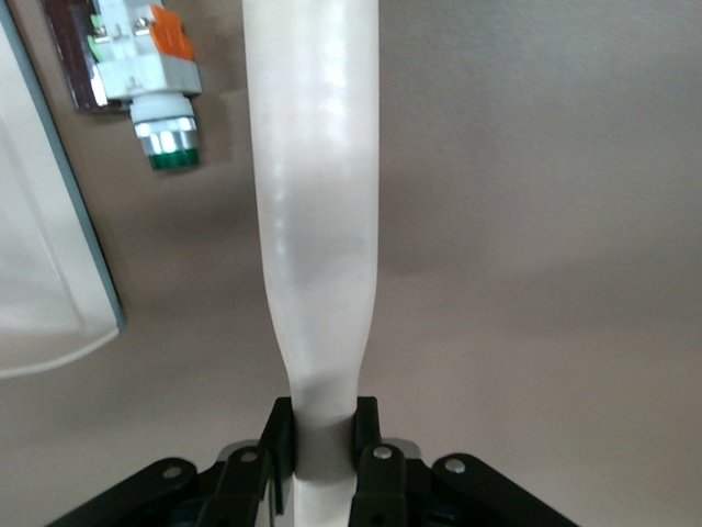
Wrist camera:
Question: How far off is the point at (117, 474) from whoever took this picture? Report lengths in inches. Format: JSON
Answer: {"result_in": 11.9}

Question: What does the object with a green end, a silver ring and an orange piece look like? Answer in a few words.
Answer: A push-button switch

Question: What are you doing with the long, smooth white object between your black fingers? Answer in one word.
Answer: Gripping

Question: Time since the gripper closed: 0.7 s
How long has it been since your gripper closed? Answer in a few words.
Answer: 0.7 s

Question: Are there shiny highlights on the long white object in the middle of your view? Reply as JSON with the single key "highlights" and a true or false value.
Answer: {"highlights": true}

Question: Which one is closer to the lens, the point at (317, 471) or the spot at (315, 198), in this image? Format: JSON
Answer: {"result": "spot at (315, 198)"}

